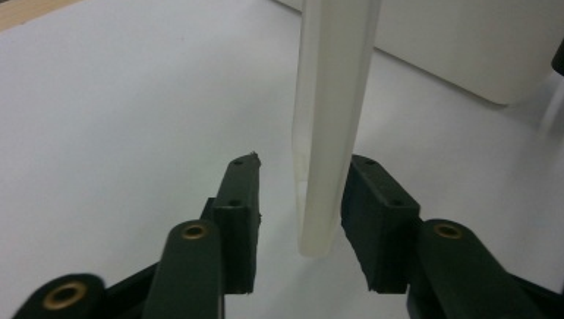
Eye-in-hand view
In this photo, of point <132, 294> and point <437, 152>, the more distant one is point <437, 152>.
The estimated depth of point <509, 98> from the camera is 9 in.
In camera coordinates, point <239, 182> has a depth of 3 in.
